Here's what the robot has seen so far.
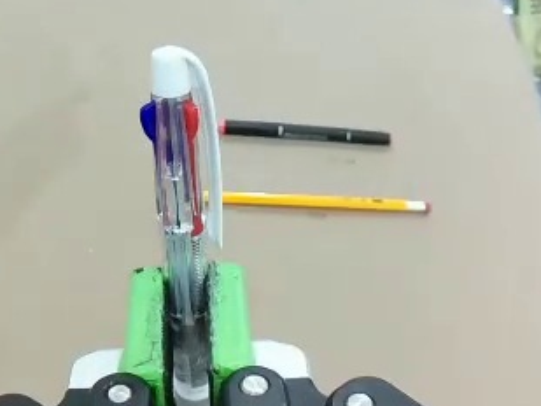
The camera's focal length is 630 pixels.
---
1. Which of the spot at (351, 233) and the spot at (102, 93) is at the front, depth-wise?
The spot at (351, 233).
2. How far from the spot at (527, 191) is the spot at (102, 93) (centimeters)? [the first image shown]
34.8 centimeters.
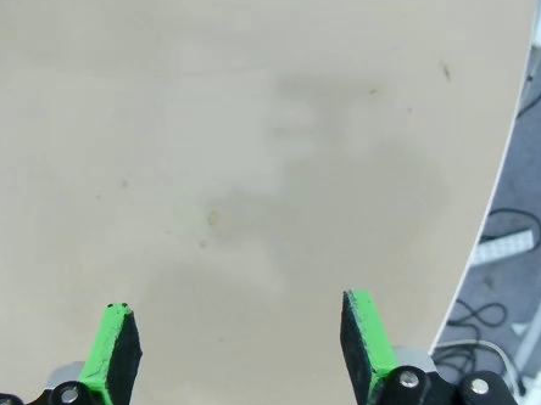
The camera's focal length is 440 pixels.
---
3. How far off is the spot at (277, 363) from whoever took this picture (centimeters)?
37.4 centimeters.
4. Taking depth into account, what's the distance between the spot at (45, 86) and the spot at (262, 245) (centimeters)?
22.7 centimeters.
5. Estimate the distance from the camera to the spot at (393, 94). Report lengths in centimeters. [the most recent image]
33.6 centimeters.
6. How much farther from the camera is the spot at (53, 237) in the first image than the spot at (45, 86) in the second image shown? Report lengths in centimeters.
7.1 centimeters.
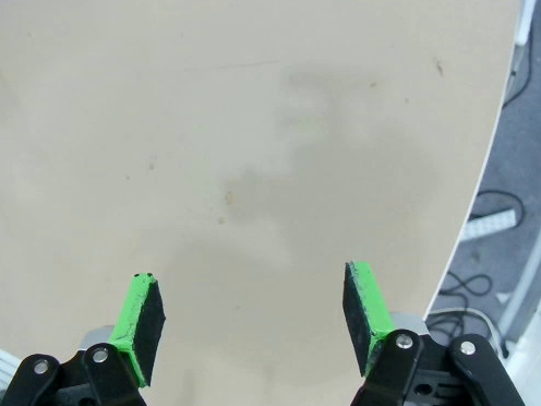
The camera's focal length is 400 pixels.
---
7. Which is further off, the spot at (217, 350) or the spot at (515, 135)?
The spot at (515, 135).
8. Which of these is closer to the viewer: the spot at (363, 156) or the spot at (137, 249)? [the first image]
The spot at (137, 249).
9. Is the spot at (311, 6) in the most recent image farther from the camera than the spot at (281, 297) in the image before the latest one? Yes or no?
No.
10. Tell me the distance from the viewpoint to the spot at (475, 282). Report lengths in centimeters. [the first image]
39.3 centimeters.
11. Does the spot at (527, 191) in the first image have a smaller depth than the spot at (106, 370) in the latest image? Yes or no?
No.
